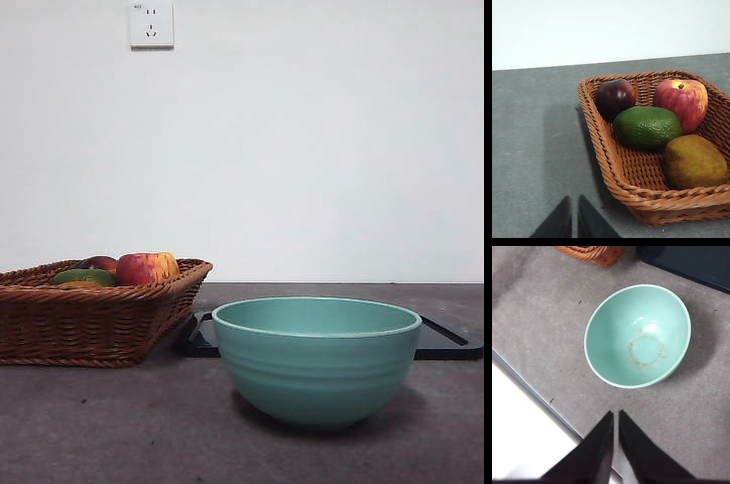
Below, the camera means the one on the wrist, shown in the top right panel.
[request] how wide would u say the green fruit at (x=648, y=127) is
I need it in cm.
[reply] 6 cm.
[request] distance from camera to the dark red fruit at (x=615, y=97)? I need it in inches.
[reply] 15 in.
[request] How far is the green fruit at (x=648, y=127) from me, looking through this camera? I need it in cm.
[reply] 31 cm.
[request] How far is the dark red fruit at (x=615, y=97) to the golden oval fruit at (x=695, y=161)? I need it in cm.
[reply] 17 cm.
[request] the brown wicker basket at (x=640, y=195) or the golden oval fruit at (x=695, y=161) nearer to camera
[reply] The brown wicker basket.
